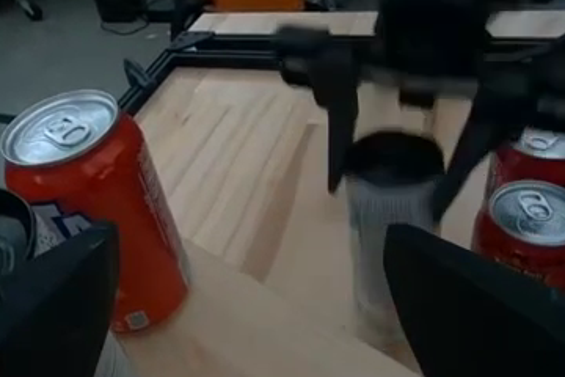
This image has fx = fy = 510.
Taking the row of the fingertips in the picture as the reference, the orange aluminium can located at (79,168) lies above it.
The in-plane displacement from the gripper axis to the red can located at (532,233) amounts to 18 cm to the right and 9 cm down.
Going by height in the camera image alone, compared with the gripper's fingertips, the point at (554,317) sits lower.
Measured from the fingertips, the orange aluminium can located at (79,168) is 12 cm away.
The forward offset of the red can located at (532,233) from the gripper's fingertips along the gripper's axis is 17 cm.
